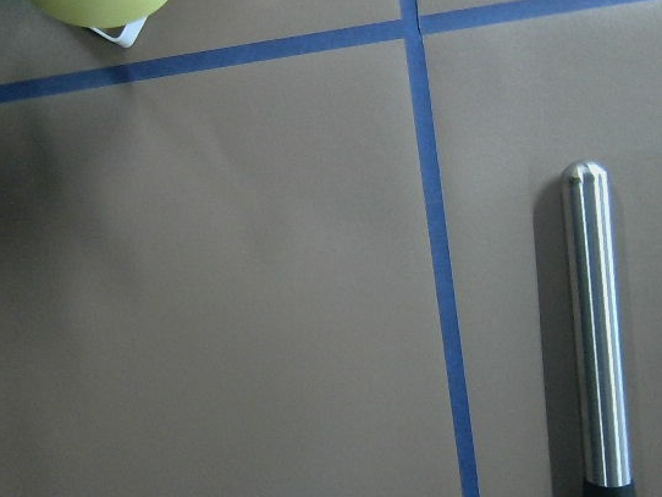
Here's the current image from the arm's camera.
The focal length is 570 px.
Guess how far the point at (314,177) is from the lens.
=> around 0.315m
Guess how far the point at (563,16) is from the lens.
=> around 0.303m
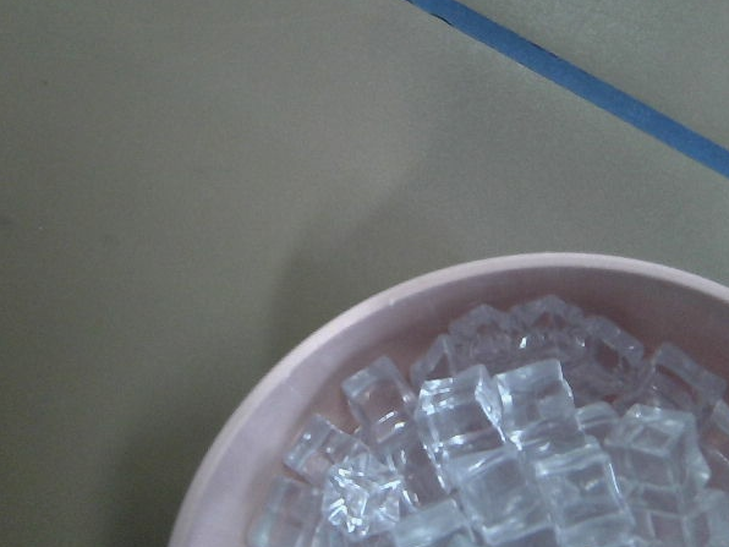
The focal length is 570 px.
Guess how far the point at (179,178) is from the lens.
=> around 0.240m
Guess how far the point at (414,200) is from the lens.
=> around 0.235m
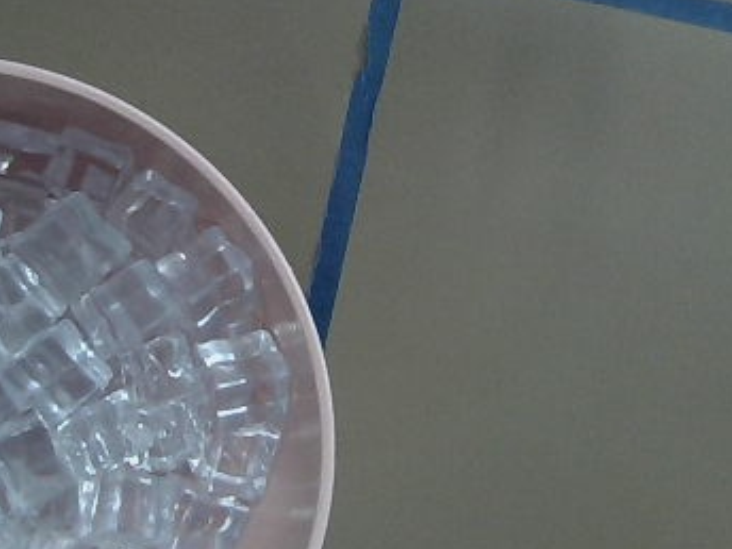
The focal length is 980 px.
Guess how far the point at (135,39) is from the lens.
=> around 0.329m
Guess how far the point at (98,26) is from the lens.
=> around 0.327m
